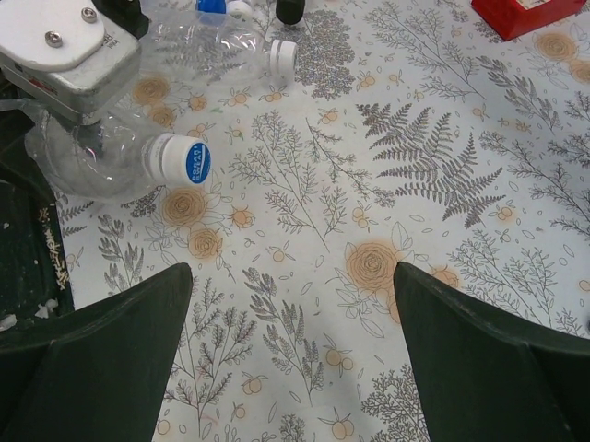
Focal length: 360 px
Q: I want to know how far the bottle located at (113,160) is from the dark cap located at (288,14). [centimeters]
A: approx 26.6 cm
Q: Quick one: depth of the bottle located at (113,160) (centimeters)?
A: The depth is 21.2 cm.
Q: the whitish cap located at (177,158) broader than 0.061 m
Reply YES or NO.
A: NO
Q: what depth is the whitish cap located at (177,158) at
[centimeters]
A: Estimated at 20.2 cm.
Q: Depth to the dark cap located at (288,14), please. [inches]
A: Somewhere near 14.8 in.
